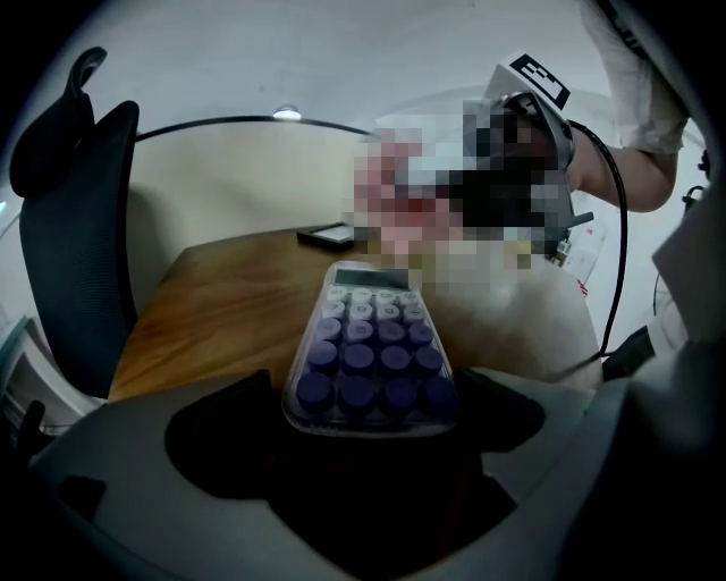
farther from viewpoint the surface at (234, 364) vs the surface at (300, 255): surface at (300, 255)
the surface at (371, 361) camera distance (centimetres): 10.1
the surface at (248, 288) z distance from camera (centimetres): 17.6
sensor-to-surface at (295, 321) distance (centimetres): 14.4
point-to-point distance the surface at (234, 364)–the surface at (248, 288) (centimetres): 10.4
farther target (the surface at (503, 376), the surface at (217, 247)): surface at (217, 247)
